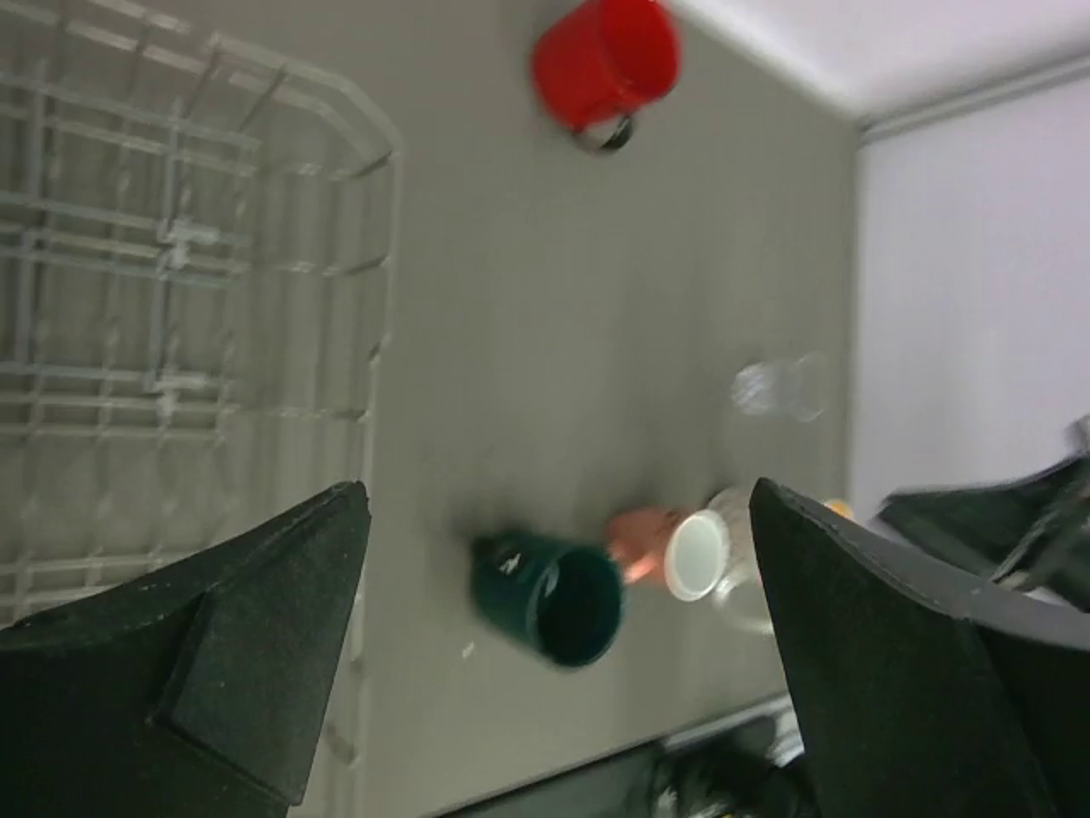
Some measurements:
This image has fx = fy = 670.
Tell me the distance from the viewpoint to the pink mug near [675, 549]. I need it in centimetres. Return JSON.
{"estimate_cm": 51.9}
the green mug near [576, 592] broader than 16 centimeters
Return JSON.
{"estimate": false}
Is the dish rack nearer the camera than the green mug near [576, 592], or is it the reverse? Return JSON.
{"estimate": "dish rack"}
Sanity check: how long is the green mug near [576, 592] really, in centimetres? Return JSON.
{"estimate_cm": 11.4}
